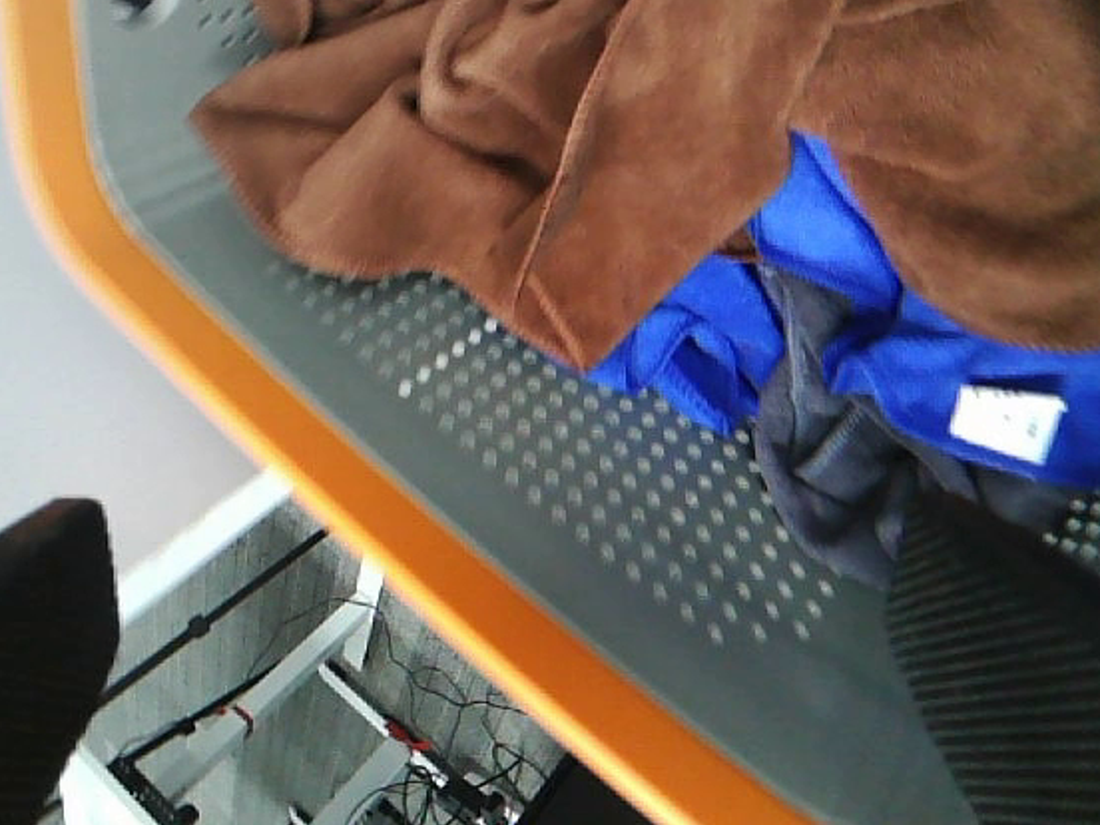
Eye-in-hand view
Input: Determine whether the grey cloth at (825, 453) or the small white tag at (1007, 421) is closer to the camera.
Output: the small white tag
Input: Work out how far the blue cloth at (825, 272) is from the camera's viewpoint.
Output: 32.5 centimeters
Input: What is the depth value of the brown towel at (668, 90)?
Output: 29.5 centimeters
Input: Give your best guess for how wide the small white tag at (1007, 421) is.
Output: 1.9 centimeters
